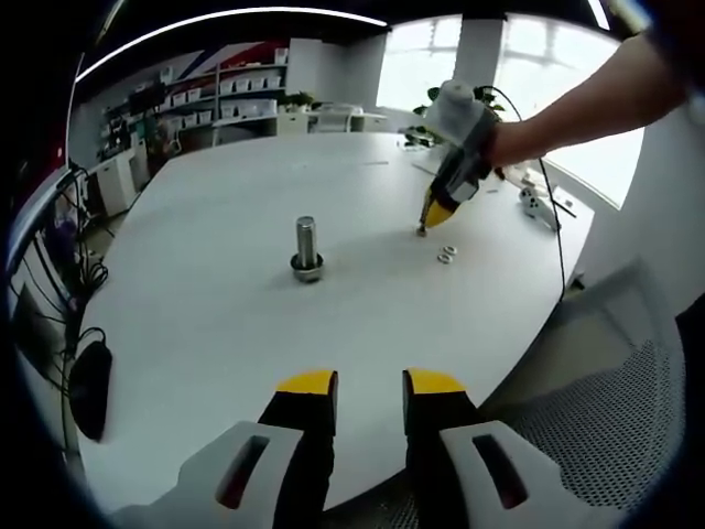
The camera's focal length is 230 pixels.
Q1. I need to know: is the point at (226, 371) nearer the camera than the point at (228, 261) is? (Y/N)
A1. Y

Q2. What's the spatial distance between the point at (296, 362) and the stud at (306, 246)? Use a full sentence.
A2. The direct distance between the point at (296, 362) and the stud at (306, 246) works out to 4.4 inches.

Q3. Depth of the stud at (306, 246) from the viewer? Use a full sentence.
A3. Along the camera's viewing axis, the stud at (306, 246) is 8.9 inches out.

Q4. Figure out whether the point at (296, 362) or the point at (376, 338) is nearer the camera. Use a full sentence.
A4. Between the point at (376, 338) and the point at (296, 362), the one closer to the camera is the point at (296, 362).

Q5. Which object, the point at (387, 353) or the point at (386, 445), has more distance to the camera? Use a full sentence.
A5. Looking at the point at (387, 353) and the point at (386, 445), the one further back is the point at (387, 353).

Q6. I want to know how far the point at (500, 365) is from the camera. Use a full sentence.
A6. The distance between the lens and the point at (500, 365) is 7.5 inches.

